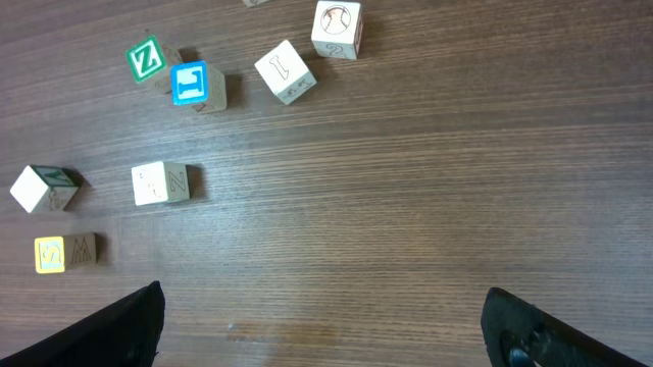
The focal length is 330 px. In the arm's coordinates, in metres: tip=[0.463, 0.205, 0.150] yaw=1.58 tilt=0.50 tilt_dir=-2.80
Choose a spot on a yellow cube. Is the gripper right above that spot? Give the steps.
Yellow cube: pixel (64, 253)
Where the gripper would land: (360, 238)
Offset right in the picture ≈ -0.239 m
Offset up in the picture ≈ -0.017 m
Picture right, in the arm's axes = (cos(yaw), sin(yaw)) = (cos(1.58), sin(1.58)) = (-0.009, 1.000)
Picture up, in the arm's axes = (-sin(yaw), cos(yaw)) = (-1.000, -0.009)
Move = offset right * picture right + offset up * picture up = -0.239 * (-0.009, 1.000) + (-0.017) * (-1.000, -0.009) = (0.019, -0.239) m
Target = tip + move = (0.463, 0.205) + (0.019, -0.239) = (0.482, -0.034) m
Length of the move = sqrt(0.019^2 + (-0.239)^2) = 0.240 m
Lined up (within 0.02 m)? 0.240 >= 0.02, so no
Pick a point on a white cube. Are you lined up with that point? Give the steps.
White cube: pixel (282, 67)
Where the gripper would land: (360, 238)
Offset right in the picture ≈ -0.054 m
Offset up in the picture ≈ 0.123 m
Picture right, in the arm's axes = (cos(yaw), sin(yaw)) = (cos(1.58), sin(1.58)) = (-0.009, 1.000)
Picture up, in the arm's axes = (-sin(yaw), cos(yaw)) = (-1.000, -0.009)
Move = offset right * picture right + offset up * picture up = -0.054 * (-0.009, 1.000) + 0.123 * (-1.000, -0.009) = (-0.123, -0.055) m
Target = tip + move = (0.463, 0.205) + (-0.123, -0.055) = (0.340, 0.150) m
Length of the move = sqrt((-0.123)^2 + (-0.055)^2) = 0.135 m
Lined up (within 0.02 m)? 0.135 >= 0.02, so no
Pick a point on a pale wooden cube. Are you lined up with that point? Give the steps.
Pale wooden cube: pixel (44, 189)
Where the gripper would land: (360, 238)
Offset right in the picture ≈ -0.262 m
Offset up in the picture ≈ 0.035 m
Picture right, in the arm's axes = (cos(yaw), sin(yaw)) = (cos(1.58), sin(1.58)) = (-0.009, 1.000)
Picture up, in the arm's axes = (-sin(yaw), cos(yaw)) = (-1.000, -0.009)
Move = offset right * picture right + offset up * picture up = -0.262 * (-0.009, 1.000) + 0.035 * (-1.000, -0.009) = (-0.033, -0.262) m
Target = tip + move = (0.463, 0.205) + (-0.033, -0.262) = (0.430, -0.057) m
Length of the move = sqrt((-0.033)^2 + (-0.262)^2) = 0.264 m
Lined up (within 0.02 m)? 0.264 >= 0.02, so no
